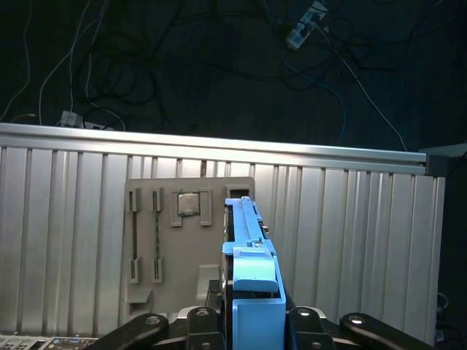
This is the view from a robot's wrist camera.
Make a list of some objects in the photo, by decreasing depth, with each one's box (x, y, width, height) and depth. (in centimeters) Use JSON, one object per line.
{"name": "white power strip", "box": [286, 1, 42, 49], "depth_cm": 128.0}
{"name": "black cable", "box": [149, 0, 38, 60], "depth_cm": 126.2}
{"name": "black cable", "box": [74, 31, 99, 97], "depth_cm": 125.9}
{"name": "white power strip", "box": [58, 111, 55, 20], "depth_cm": 118.1}
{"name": "square metal chip", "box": [178, 192, 22, 24], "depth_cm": 45.3}

